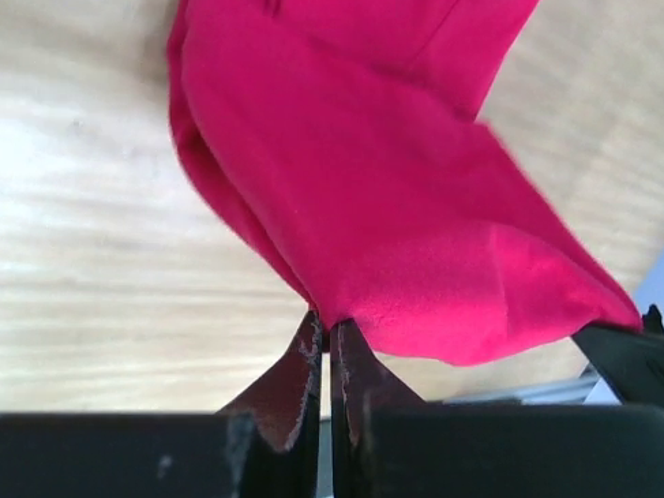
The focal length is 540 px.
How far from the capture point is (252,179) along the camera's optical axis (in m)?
0.196

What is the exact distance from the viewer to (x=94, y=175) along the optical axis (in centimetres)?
26.2

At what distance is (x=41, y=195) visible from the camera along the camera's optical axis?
25.4cm

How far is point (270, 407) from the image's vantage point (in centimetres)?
8.5

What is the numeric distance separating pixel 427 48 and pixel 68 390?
11.57 inches

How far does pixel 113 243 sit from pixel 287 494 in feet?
0.856

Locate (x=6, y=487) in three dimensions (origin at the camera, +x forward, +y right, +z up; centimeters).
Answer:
(3.1, -1.9, -1.4)

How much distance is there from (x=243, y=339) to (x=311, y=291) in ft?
0.718

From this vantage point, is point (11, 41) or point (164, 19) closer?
point (11, 41)

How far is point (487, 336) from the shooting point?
0.695 feet

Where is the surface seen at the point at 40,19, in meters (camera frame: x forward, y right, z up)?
(0.220, -0.119, 0.093)

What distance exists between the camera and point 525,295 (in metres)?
0.237

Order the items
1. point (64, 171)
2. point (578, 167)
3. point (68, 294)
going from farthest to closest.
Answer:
point (578, 167)
point (68, 294)
point (64, 171)

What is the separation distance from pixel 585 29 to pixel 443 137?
0.533 ft

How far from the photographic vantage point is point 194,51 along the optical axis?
0.234 meters

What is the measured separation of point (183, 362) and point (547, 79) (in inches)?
13.06

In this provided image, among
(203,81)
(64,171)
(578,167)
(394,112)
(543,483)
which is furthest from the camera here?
(578,167)

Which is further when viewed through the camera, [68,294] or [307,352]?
[68,294]

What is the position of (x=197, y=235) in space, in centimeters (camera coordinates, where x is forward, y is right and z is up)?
(30.9, -7.7, 0.8)

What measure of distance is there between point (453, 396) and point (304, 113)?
406 mm

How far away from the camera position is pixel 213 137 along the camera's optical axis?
207mm

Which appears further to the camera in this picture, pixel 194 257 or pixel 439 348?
pixel 194 257

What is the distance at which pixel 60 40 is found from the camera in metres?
0.227
